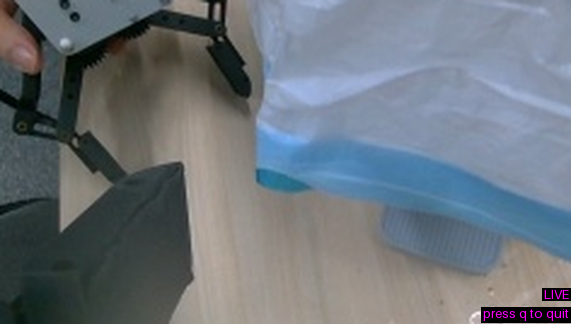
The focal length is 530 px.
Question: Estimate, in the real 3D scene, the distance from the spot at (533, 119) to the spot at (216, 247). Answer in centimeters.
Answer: Taking depth into account, the spot at (533, 119) and the spot at (216, 247) are 23.8 centimetres apart.

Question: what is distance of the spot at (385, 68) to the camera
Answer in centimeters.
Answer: Seen from the camera, the spot at (385, 68) lies at a depth of 13.7 centimetres.

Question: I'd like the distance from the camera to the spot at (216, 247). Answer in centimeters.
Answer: Along the camera's viewing axis, the spot at (216, 247) is 32.7 centimetres out.

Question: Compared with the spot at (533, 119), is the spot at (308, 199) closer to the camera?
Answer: Nope.

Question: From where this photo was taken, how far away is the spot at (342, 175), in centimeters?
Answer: The spot at (342, 175) sits 16.7 centimetres from the camera.

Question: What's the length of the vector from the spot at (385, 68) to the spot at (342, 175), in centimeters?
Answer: Measured point to point, the spot at (385, 68) and the spot at (342, 175) are 4.2 centimetres apart.

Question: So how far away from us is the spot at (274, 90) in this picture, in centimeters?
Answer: The distance between the lens and the spot at (274, 90) is 15.7 centimetres.

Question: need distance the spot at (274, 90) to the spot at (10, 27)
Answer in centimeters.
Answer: The Euclidean distance from the spot at (274, 90) to the spot at (10, 27) measures 20.6 centimetres.

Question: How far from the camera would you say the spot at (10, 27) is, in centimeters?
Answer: The spot at (10, 27) has a depth from the camera of 29.6 centimetres.

